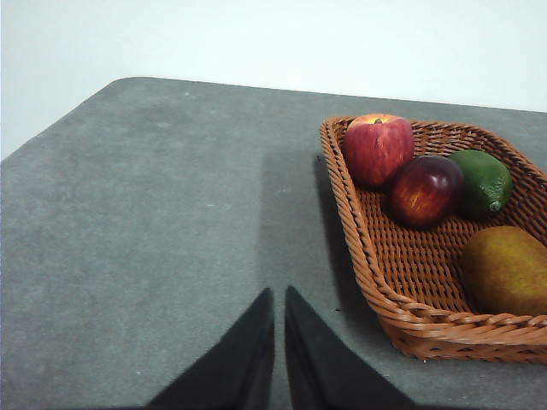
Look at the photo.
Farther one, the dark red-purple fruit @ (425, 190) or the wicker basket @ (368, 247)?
the dark red-purple fruit
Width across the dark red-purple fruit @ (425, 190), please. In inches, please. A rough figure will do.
approximately 2 inches
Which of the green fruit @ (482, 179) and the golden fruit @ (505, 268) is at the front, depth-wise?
the golden fruit
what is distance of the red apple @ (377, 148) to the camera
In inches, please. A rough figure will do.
approximately 14 inches
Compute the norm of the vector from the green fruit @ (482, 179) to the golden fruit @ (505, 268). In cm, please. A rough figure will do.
approximately 12 centimetres
